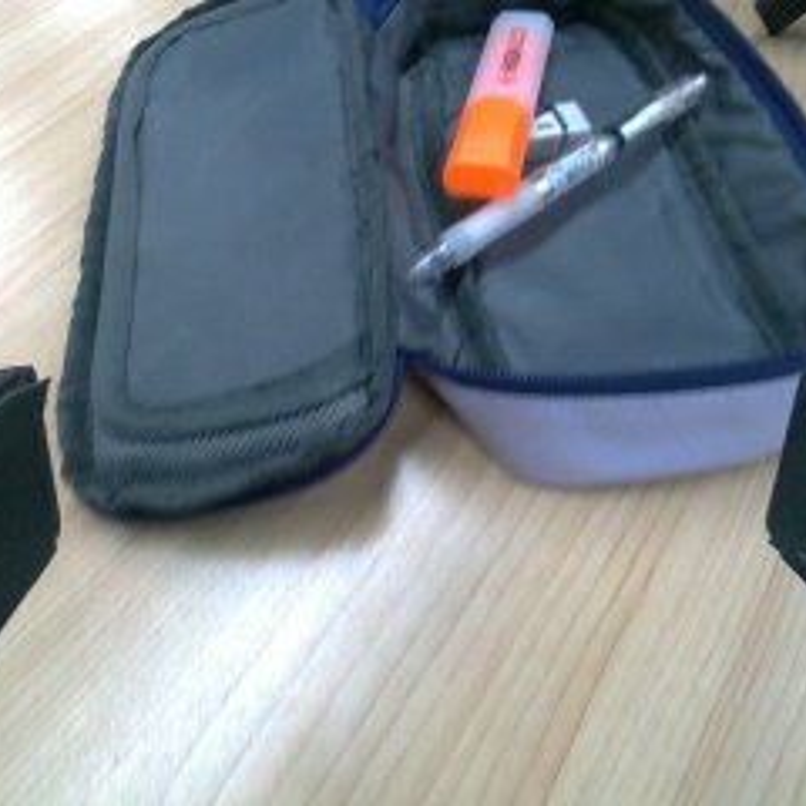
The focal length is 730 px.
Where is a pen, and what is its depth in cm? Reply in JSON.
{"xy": [471, 233], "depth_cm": 23.1}
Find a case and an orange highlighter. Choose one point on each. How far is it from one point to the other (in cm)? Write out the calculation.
Case: at (616, 344), depth: about 22.4 cm
Orange highlighter: at (498, 119), depth: about 24.2 cm
Gap across the image: about 8.3 cm
Depth gap = 24.2 - 22.4 = 1.8 cm
Distance = sqrt(gap across the image^2 + depth gap^2) = sqrt(8.3^2 + 1.8^2) = 8.5 cm
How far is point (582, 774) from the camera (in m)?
0.17
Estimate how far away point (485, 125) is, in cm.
24.0
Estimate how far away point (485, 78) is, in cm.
26.1
